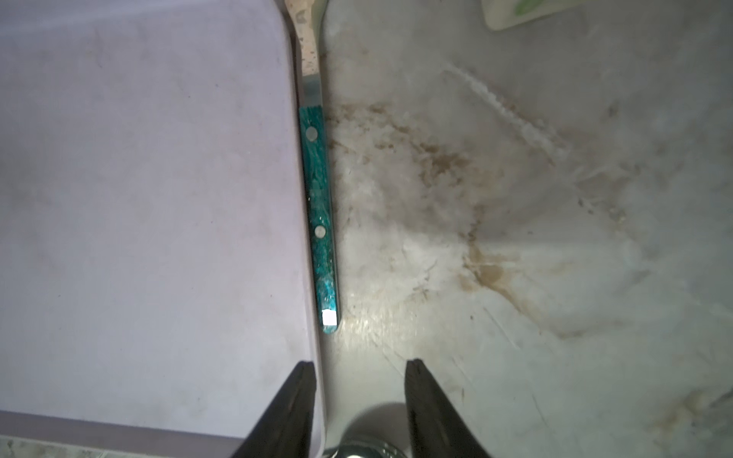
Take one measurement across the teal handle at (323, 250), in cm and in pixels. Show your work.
Real span ≈ 11.6 cm
Edges: (311, 106), (330, 333)
Span in the image = sqrt((330 - 311)^2 + (333 - 106)^2) = 228 px
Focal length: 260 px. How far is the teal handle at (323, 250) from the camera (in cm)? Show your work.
Distance from the camera = focal length * real span / span in the image = 260 * 11.6 / 228 = 13.2 cm
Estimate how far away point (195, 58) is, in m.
0.134
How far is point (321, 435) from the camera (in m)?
0.167
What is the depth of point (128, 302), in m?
0.173
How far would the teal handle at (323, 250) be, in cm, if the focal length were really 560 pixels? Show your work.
Distance from the camera = focal length * real span / span in the image = 560 * 11.6 / 228 = 28.5 cm
